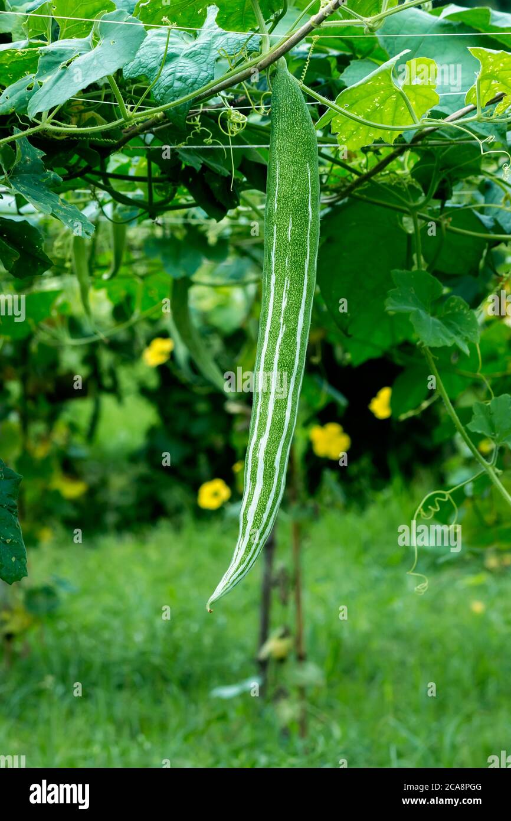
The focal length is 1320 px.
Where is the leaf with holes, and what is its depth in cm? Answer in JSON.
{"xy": [184, 60], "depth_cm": 100.1}
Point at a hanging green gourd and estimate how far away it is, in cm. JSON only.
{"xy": [281, 319], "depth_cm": 96.0}
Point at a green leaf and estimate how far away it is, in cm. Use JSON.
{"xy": [349, 271], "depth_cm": 135.1}
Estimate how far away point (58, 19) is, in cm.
103.9
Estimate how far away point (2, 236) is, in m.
1.135
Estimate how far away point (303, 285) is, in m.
0.974
